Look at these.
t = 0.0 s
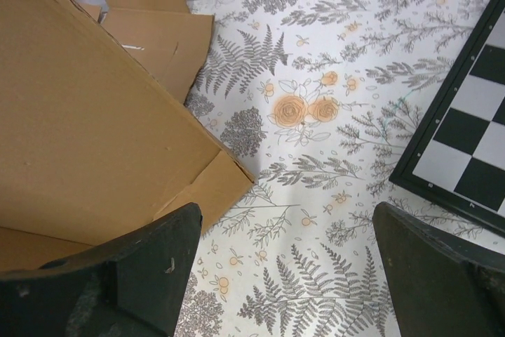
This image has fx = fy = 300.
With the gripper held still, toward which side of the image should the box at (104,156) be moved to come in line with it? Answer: Right
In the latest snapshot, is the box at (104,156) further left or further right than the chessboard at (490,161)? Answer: Left
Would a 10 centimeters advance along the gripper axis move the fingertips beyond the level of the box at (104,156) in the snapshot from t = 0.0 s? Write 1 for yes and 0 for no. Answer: 1
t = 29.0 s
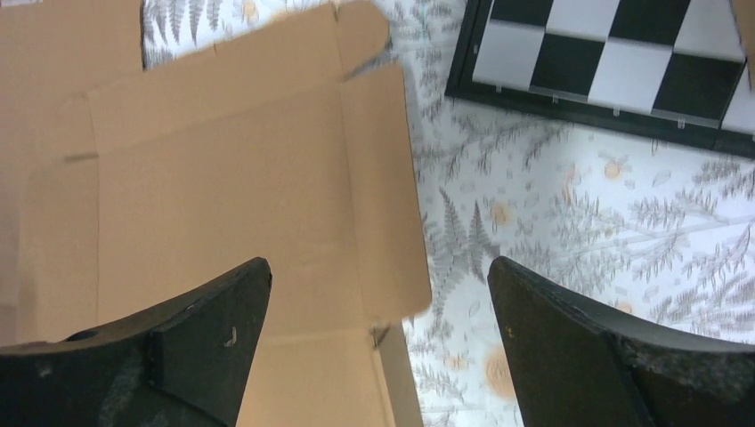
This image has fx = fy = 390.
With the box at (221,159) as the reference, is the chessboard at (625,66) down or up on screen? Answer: Up
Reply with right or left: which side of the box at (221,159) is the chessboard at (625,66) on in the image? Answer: Right
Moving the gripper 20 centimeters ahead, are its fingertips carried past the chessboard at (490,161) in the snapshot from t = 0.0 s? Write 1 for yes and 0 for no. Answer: 1
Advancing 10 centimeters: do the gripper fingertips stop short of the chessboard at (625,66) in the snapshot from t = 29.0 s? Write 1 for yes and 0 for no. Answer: 1
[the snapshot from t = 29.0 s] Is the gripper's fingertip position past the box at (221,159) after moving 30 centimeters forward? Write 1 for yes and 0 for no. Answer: 1
